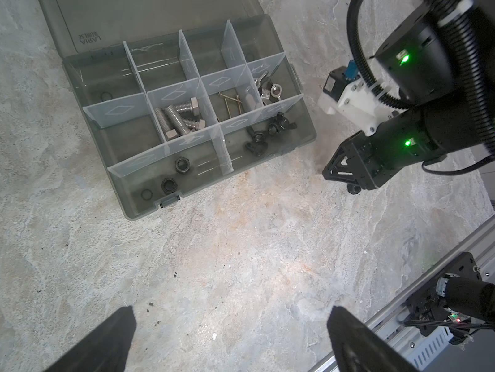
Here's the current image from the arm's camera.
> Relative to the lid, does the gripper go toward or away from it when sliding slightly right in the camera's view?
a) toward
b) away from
b
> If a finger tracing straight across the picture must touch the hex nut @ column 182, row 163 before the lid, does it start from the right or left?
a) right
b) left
a
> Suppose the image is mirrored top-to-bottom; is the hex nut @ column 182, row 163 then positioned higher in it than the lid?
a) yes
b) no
a
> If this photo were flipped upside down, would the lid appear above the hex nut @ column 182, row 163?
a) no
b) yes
a
